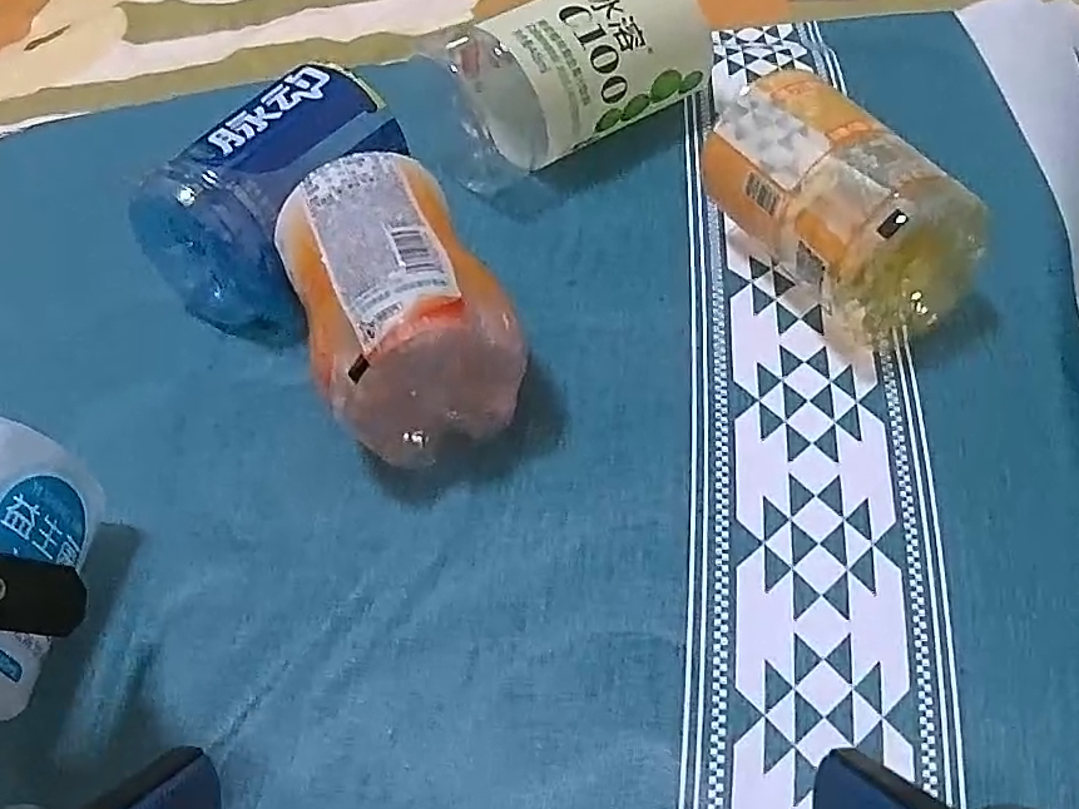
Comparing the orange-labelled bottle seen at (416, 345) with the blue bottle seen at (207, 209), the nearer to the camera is the orange-labelled bottle.
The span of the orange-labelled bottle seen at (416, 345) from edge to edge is five centimetres.
